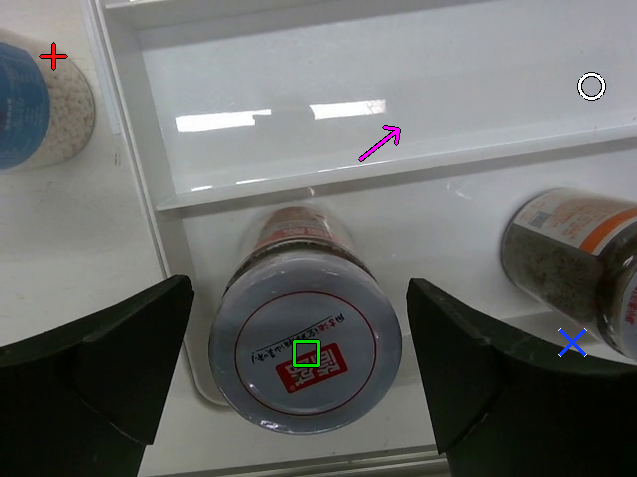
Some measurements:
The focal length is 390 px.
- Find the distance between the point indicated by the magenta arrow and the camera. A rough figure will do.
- 199 mm, roughly.
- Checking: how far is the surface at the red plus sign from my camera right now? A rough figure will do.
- Its depth is about 174 mm.
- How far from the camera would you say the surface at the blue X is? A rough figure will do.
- It's about 239 mm away.
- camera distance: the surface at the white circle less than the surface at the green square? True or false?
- False
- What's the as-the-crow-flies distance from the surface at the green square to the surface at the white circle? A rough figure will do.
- Just about 200 mm.
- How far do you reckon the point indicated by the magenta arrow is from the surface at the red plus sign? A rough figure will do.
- My estimate is 165 mm.
